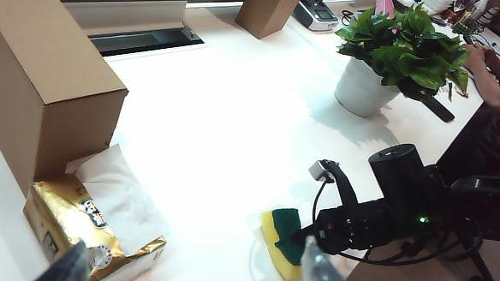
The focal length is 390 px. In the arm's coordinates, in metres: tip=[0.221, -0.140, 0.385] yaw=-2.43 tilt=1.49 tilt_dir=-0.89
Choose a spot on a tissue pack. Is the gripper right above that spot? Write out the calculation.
Tissue pack: pixel (89, 232)
Where the gripper would land: below the picture
Offset right in the picture ~ -0.046 m
Offset up in the picture ~ 0.202 m
Picture right, in the arm's axes = (cos(yaw), sin(yaw)) = (cos(-2.43), sin(-2.43)) = (-0.757, -0.653)
Picture up, in the arm's axes = (-sin(yaw), cos(yaw)) = (0.653, -0.757)
Move = offset right * picture right + offset up * picture up = -0.046 * (-0.757, -0.653) + 0.202 * (0.653, -0.757) = (0.167, -0.123) m
Target = tip + move = (0.221, -0.140) + (0.167, -0.123) = (0.388, -0.263) m
Distance to move = sqrt(0.167**2 + (-0.123)**2) = 0.207 m
Lined up (within 0.02 m)? 0.207 >= 0.02, so no
